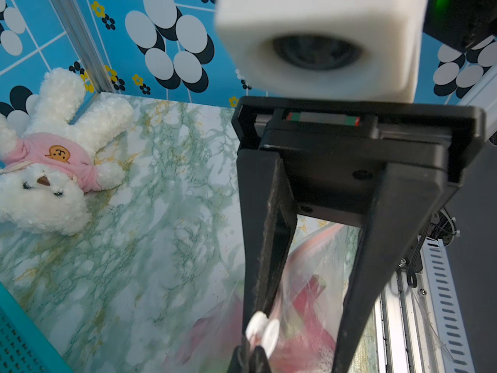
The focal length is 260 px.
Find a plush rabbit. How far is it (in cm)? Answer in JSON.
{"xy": [35, 197], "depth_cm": 41.2}
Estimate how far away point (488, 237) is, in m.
0.465
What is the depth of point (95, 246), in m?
0.460
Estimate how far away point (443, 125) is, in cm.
9.8
